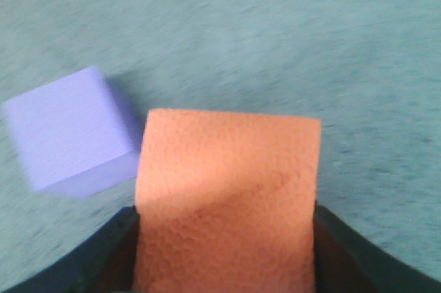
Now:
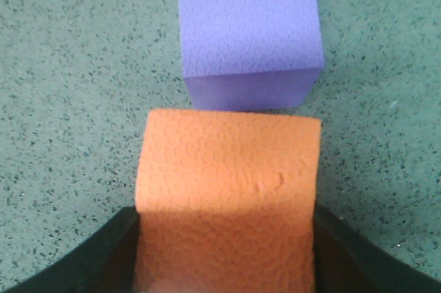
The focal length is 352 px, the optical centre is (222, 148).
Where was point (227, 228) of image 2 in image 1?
moved
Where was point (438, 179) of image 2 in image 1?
hidden
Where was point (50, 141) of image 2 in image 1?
out of view
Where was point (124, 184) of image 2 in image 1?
hidden
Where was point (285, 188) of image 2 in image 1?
moved
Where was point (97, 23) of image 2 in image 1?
out of view
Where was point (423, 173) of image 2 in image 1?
hidden
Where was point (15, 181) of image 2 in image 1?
out of view
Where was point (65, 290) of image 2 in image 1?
on the gripper
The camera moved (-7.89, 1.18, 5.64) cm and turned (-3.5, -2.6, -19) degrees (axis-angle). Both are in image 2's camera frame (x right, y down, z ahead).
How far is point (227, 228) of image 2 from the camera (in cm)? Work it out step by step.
Same point in image 1: it moved, so can't triangulate
Depth ≈ 10.5 cm
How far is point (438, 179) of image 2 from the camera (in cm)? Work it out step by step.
Same point in image 1: hidden, so can't triangulate
Depth ≈ 19.7 cm
